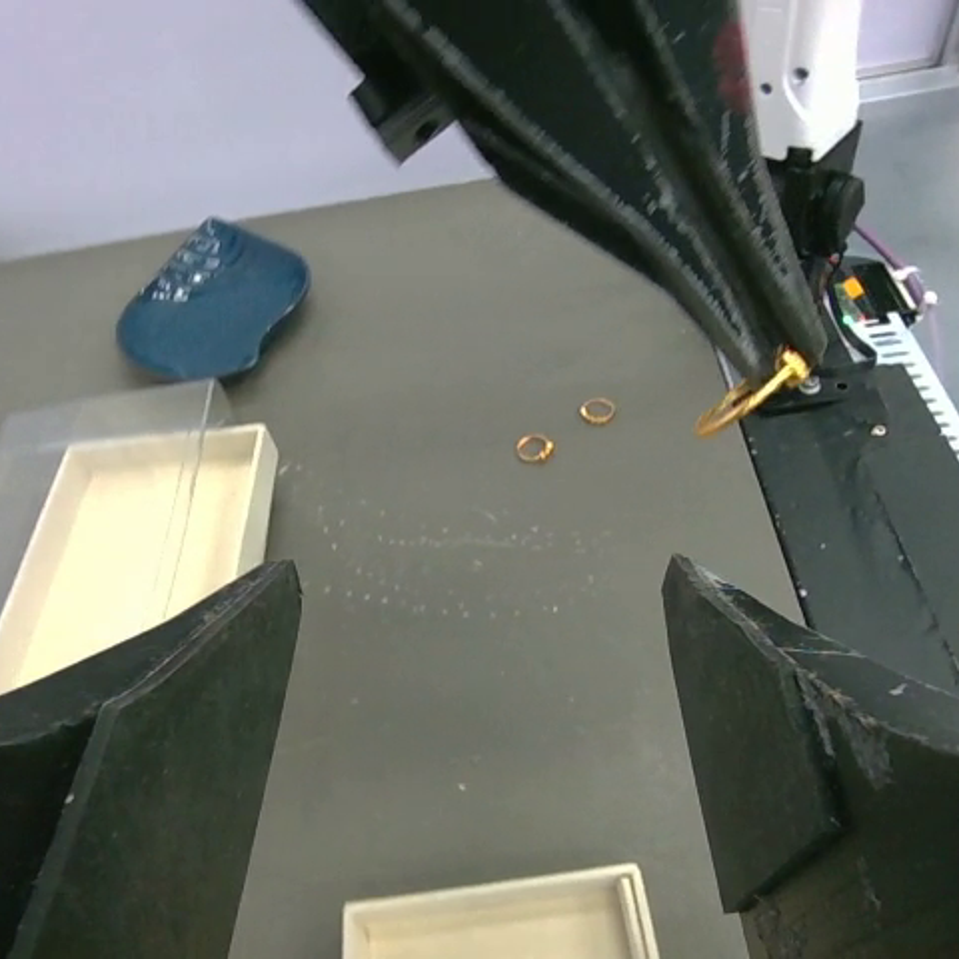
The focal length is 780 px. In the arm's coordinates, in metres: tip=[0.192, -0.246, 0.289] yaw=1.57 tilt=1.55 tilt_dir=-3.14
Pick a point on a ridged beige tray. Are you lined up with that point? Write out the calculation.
Ridged beige tray: at (144, 528)
Where the gripper would land if lowered vertically: (591, 878)
Gap right in the image ≈ -0.255 m
Gap up in the image ≈ 0.199 m
Image right, in the arm's axes = (cos(yaw), sin(yaw)) = (cos(1.57), sin(1.57)) = (0.001, 1.000)
Image up, in the arm's axes = (-sin(yaw), cos(yaw)) = (-1.000, 0.001)
Move = gap right * image right + gap up * image up = -0.255 * (0.001, 1.000) + 0.199 * (-1.000, 0.001) = (-0.199, -0.255) m
Target = tip + move = (0.192, -0.246) + (-0.199, -0.255) = (-0.007, -0.501) m
Distance to move = sqrt((-0.199)^2 + (-0.255)^2) = 0.323 m
Lined up (within 0.02 m)? 0.323 >= 0.02, so no
